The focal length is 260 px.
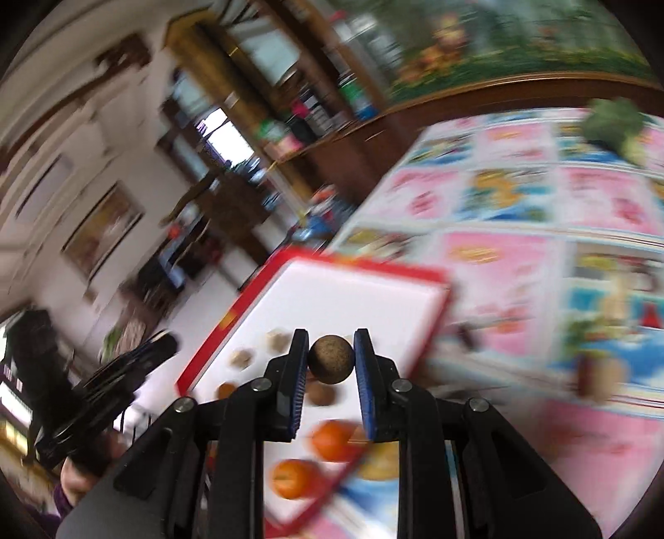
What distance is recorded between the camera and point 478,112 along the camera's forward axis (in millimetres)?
851

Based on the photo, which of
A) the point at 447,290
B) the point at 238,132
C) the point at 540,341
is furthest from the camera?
the point at 238,132

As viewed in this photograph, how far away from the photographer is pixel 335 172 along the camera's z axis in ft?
5.29

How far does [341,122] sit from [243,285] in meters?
1.17

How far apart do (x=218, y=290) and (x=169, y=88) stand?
280.0 cm

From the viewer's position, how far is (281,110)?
180.1 centimetres

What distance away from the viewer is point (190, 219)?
3311mm

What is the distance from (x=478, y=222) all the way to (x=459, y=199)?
6.1 cm

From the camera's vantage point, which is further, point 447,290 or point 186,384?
point 186,384

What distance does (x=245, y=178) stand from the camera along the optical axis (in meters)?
3.49

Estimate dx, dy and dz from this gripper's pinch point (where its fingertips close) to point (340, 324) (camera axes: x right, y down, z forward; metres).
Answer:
(0.010, 0.015, 0.122)

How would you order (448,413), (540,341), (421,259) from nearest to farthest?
1. (448,413)
2. (540,341)
3. (421,259)

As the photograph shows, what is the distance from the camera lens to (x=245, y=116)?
1.70m

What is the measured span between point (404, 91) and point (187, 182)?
443.1 centimetres

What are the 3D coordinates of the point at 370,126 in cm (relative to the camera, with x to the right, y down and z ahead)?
(22.9, -82.0, 124.8)

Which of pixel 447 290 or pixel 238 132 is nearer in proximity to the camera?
pixel 447 290

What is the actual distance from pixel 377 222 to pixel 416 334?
0.20 meters

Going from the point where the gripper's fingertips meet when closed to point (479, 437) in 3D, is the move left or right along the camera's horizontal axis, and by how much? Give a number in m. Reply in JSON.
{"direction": "right", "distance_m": 0.041}

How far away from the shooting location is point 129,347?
10.179ft

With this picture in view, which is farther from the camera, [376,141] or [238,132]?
[238,132]

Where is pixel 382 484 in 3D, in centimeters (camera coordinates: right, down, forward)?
(3.6, 14.5, 12.8)

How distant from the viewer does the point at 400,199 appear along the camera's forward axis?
14.51 inches

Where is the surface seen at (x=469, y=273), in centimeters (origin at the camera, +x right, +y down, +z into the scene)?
(13.1, 0.0, 21.4)

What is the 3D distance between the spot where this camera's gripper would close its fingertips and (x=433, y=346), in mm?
104

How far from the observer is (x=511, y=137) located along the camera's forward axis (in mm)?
311

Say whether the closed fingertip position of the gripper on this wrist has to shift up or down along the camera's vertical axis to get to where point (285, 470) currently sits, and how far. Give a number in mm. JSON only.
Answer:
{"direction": "down", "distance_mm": 104}

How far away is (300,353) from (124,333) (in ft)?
15.59
